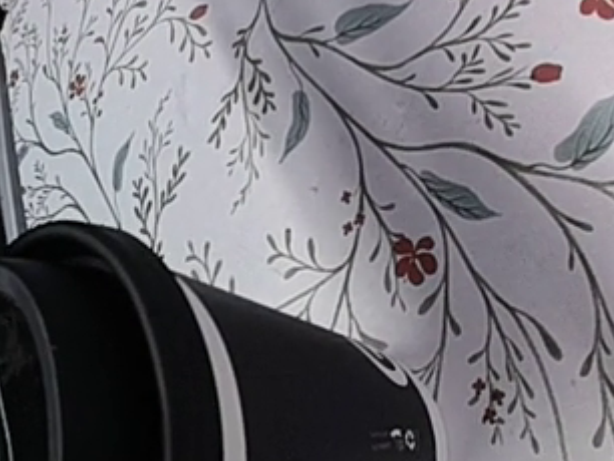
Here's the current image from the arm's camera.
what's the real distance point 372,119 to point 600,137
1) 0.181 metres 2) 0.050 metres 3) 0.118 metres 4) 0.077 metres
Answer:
4
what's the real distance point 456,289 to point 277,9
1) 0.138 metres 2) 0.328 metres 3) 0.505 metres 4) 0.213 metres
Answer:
1
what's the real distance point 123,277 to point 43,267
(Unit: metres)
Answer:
0.014 metres
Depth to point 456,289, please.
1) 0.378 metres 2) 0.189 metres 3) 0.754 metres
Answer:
2
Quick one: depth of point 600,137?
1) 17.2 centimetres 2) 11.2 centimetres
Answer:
1
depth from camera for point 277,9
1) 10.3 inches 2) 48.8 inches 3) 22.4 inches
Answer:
1
